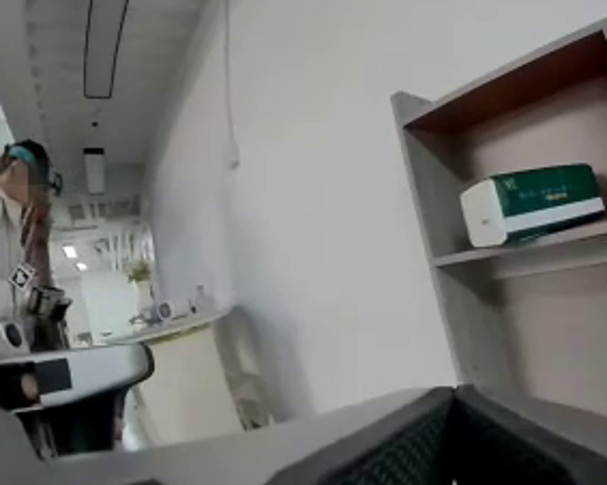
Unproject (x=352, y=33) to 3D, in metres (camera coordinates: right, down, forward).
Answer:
(0.084, -0.514, 0.730)

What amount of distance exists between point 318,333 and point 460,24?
2.907ft

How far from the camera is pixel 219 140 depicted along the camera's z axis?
1575mm

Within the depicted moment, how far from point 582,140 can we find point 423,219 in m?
0.26

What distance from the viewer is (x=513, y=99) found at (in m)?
0.37

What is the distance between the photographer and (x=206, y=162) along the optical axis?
1762 mm

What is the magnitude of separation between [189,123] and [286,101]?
1.26 meters

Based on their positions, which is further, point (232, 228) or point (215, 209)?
point (215, 209)

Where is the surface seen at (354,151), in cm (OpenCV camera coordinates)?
(11.2, -21.4, 75.5)

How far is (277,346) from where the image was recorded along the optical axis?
1.28 m

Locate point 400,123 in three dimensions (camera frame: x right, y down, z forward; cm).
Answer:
(13.2, -17.7, 44.9)

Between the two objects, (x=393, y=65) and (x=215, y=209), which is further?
(x=215, y=209)

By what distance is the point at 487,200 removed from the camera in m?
0.30

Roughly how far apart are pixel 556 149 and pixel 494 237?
0.21 meters

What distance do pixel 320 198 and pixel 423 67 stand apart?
1.446 feet

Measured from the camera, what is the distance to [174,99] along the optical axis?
2.47 m

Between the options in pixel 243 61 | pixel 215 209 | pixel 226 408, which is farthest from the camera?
pixel 215 209

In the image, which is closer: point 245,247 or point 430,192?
point 430,192

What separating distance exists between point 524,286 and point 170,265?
296.0 cm

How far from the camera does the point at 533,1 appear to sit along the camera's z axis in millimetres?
347

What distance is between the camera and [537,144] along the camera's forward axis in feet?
1.24

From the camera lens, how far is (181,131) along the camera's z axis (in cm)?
227.2

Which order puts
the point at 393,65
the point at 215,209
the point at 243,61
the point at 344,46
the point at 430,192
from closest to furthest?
the point at 430,192
the point at 393,65
the point at 344,46
the point at 243,61
the point at 215,209
